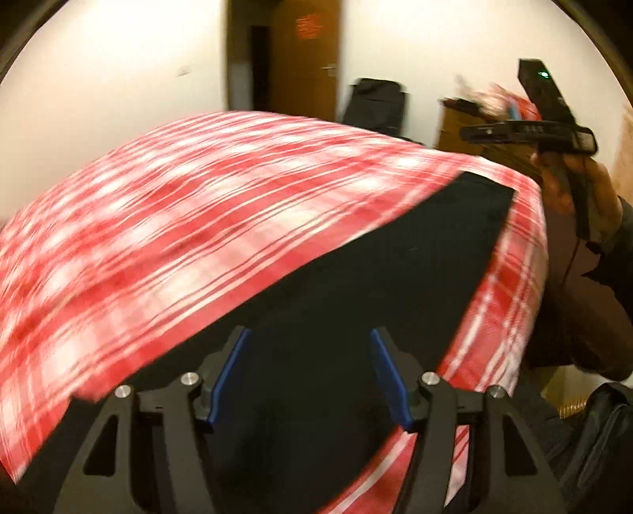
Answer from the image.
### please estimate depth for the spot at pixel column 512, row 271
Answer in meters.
~0.224 m

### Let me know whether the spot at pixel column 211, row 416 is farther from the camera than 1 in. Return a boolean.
true

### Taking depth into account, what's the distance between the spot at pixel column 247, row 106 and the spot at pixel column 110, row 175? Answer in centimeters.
~402.0 cm

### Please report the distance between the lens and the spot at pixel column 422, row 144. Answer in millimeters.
~1848 mm

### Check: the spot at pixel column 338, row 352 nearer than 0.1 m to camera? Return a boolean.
false

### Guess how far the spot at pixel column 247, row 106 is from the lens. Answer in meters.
~3.528 m

